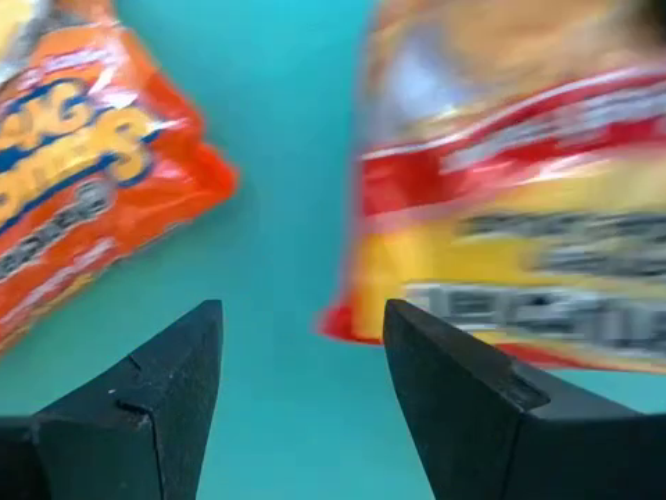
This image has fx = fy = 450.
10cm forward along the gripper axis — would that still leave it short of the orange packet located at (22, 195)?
no
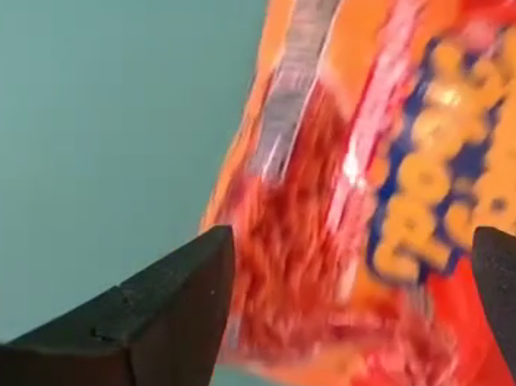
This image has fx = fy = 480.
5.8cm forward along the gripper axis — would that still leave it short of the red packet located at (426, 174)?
no
